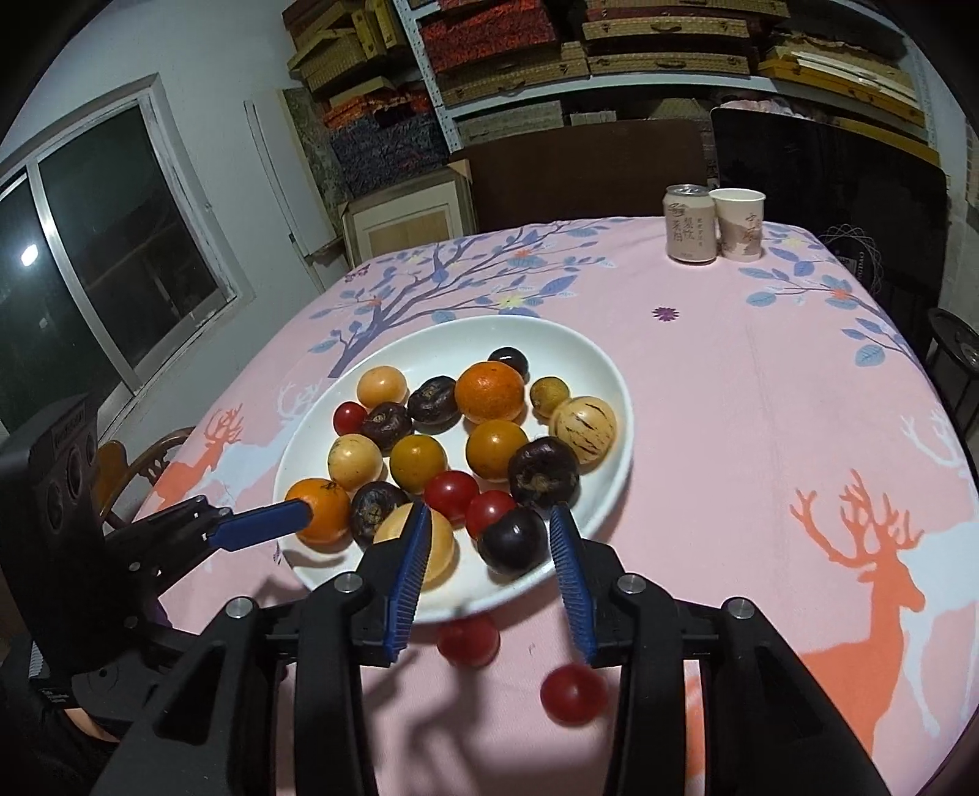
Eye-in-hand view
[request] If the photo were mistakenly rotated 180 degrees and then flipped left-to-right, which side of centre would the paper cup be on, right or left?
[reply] Right.
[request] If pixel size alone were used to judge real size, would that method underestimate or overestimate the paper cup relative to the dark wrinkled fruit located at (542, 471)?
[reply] Underestimate.
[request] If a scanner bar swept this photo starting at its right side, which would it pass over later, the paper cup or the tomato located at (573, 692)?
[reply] The tomato.
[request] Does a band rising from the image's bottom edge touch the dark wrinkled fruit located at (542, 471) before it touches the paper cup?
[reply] Yes.
